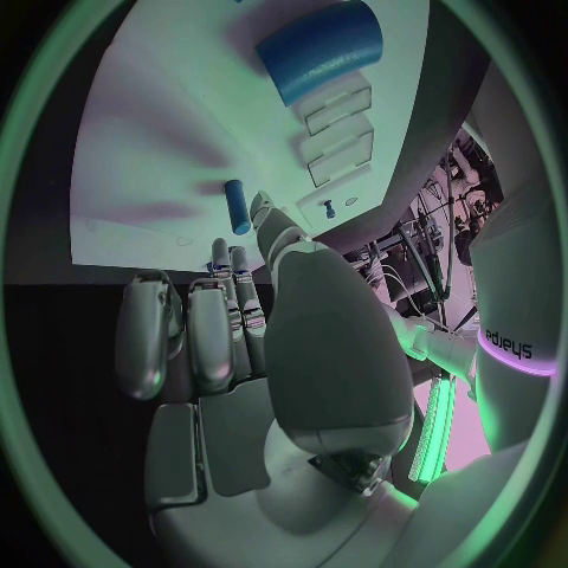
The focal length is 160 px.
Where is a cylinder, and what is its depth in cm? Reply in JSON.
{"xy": [233, 189], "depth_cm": 12.6}
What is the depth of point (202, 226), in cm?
18.2
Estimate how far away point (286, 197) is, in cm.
19.2
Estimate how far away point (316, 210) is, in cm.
23.4
